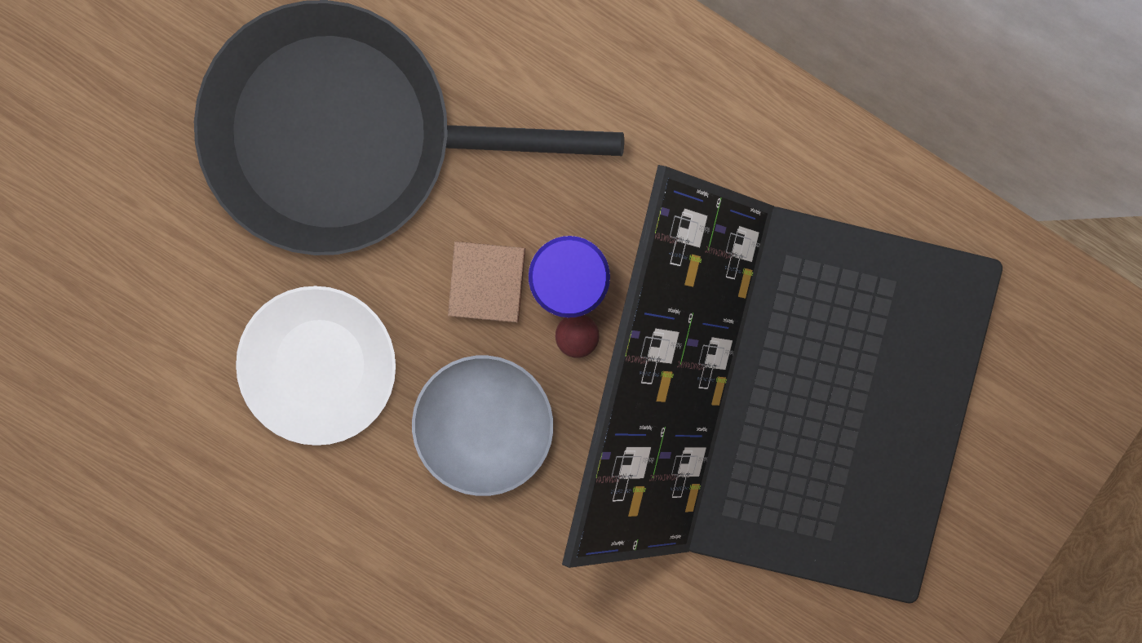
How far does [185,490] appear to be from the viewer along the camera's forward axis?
1312 millimetres

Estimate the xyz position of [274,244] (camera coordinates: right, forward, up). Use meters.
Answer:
(-0.282, 1.253, 0.073)

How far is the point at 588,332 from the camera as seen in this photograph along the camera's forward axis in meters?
1.263

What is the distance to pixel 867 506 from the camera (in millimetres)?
1300

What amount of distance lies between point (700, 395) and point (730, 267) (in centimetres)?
12.4

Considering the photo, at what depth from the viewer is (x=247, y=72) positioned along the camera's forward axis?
1279mm

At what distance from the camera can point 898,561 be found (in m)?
1.303

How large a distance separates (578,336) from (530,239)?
4.43 inches

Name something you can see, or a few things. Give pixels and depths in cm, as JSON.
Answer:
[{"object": "laptop", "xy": [782, 393], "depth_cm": 129.3}, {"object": "ball", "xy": [577, 336], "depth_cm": 125.9}]

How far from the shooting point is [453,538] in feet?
4.313

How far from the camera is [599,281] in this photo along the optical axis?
118.9cm

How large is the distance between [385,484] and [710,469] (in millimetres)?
322

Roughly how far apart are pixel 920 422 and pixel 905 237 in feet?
0.598

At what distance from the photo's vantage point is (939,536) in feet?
4.309

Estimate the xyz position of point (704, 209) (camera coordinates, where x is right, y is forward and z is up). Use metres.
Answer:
(0.119, 1.173, 0.100)
